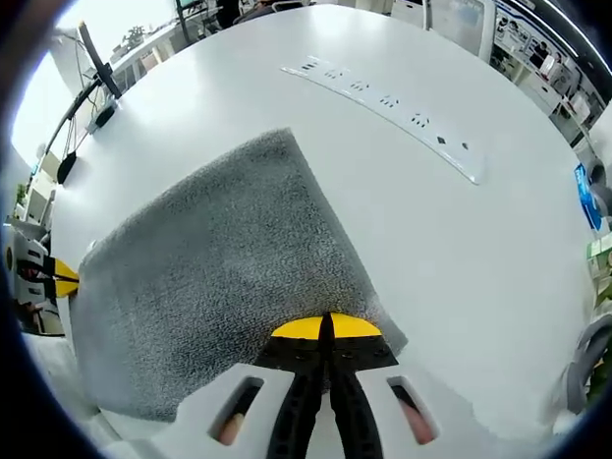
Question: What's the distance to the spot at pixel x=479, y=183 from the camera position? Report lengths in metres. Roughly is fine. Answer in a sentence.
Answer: In this image, the depth of the spot at pixel x=479, y=183 is roughly 0.15 m.

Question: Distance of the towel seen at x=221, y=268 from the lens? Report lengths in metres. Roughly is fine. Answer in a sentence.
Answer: The distance between the lens and the towel seen at x=221, y=268 is 0.12 m.

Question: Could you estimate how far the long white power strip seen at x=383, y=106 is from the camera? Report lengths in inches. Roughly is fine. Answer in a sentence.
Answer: In camera coordinates, the long white power strip seen at x=383, y=106 has a depth of 7 in.

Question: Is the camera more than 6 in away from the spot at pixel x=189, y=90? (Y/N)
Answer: Y

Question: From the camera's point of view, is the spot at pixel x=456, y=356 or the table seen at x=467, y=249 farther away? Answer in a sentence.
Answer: When the table seen at x=467, y=249 and the spot at pixel x=456, y=356 are compared by camera distance, the farther is the table seen at x=467, y=249.

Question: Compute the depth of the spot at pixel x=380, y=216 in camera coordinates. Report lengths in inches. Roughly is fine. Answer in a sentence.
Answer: Looking through the camera, the spot at pixel x=380, y=216 is about 6 in away.

